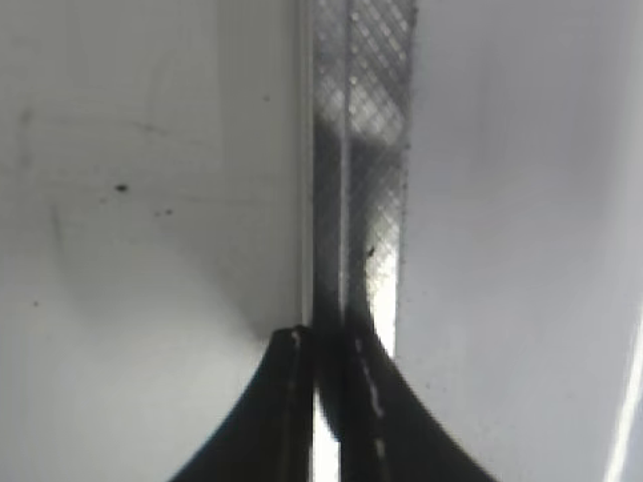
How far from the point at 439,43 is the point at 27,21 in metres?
0.064

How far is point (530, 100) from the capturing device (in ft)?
0.365

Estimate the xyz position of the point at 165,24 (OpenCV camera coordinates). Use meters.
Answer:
(-0.024, -0.033, 0.099)

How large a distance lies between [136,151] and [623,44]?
0.271 feet

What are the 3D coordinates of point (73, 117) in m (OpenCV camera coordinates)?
(-0.040, -0.020, 0.103)

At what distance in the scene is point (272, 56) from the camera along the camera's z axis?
10.4 cm

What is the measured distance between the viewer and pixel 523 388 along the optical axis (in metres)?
0.136

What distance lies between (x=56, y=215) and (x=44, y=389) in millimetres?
35

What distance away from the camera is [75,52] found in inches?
3.90

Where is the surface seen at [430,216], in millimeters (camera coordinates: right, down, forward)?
(19, -4, 117)

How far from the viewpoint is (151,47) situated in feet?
0.329

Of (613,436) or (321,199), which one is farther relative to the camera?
(613,436)

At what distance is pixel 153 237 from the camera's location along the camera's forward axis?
4.42 inches

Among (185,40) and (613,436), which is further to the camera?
(613,436)

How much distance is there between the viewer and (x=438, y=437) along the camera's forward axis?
8.5 centimetres

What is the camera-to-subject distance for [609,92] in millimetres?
113

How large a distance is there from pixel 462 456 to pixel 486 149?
5.4cm

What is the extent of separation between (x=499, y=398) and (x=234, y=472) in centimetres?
7.5

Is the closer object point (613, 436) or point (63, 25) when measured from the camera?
point (63, 25)

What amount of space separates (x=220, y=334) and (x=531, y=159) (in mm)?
65

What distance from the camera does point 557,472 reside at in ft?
0.481
